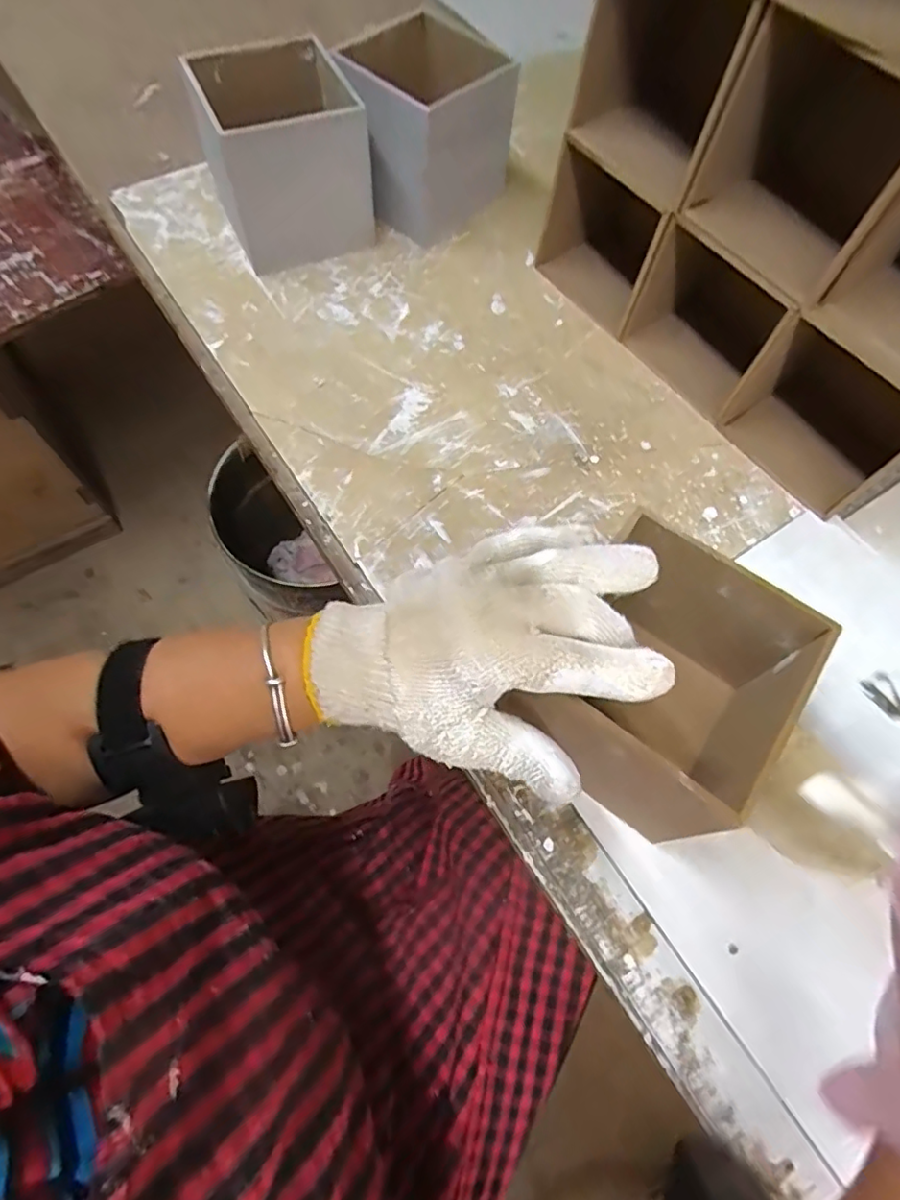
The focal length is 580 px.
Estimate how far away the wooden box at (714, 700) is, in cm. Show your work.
Edges: (765, 580), (601, 806)
Physical size ≈ 15.3 cm
Apparent size = √((765 − 601)² + (806 − 580)²) = 279 px
Depth = focal length × physical size / apparent size = 580 × 15.3 / 279 = 31.8 cm
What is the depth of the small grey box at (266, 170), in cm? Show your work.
Edges: (259, 44), (317, 262)
Physical size ≈ 19.2 cm
Apparent size = √((317 − 259)² + (262 − 44)²) = 226 px
Depth = focal length × physical size / apparent size = 580 × 19.2 / 226 = 49.3 cm
